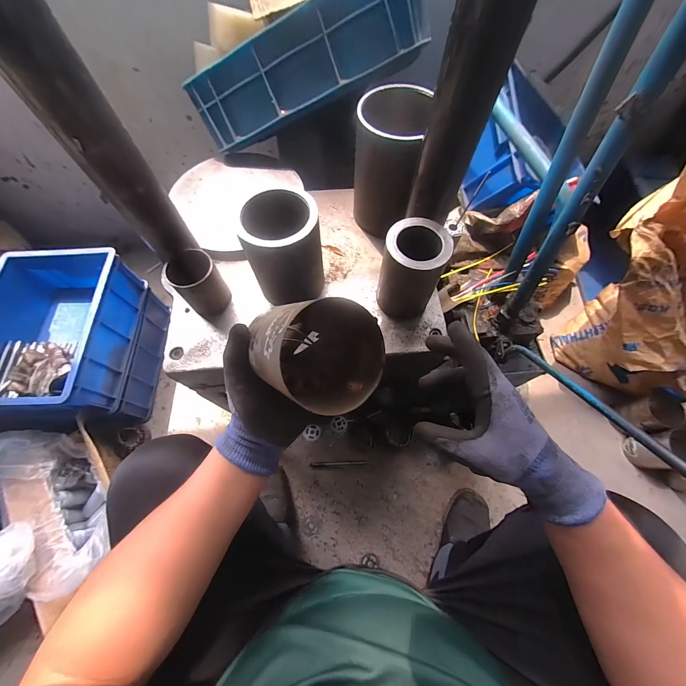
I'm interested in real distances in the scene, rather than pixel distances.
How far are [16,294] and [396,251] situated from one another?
3.167 feet

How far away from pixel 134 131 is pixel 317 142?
54.6 cm

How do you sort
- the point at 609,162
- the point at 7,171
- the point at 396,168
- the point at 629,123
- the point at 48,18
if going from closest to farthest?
the point at 48,18 < the point at 629,123 < the point at 609,162 < the point at 396,168 < the point at 7,171

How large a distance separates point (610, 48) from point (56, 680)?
2.544 feet

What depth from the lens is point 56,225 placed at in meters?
0.97

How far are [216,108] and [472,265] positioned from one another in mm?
602

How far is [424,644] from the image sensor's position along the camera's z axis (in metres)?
0.29

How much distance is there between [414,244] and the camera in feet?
1.28

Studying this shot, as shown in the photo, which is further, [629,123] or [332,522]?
[332,522]

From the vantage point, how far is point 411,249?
15.22 inches

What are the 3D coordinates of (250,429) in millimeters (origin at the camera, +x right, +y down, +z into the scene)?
(-98, 91, 308)

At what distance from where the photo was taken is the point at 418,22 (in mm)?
453

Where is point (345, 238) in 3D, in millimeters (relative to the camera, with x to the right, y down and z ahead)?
(4, -200, 560)

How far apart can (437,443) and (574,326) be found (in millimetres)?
905

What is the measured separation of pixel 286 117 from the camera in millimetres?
551

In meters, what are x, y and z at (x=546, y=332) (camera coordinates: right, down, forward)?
(0.679, -0.036, 0.972)

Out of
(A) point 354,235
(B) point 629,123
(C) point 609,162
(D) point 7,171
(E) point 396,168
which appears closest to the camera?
(B) point 629,123

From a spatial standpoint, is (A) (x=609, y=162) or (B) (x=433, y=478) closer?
(A) (x=609, y=162)

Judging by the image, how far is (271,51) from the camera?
495mm

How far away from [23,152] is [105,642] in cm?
121.7

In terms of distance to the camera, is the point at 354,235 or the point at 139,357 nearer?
the point at 354,235

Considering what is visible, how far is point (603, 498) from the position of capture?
0.25m

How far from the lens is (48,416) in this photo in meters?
0.72
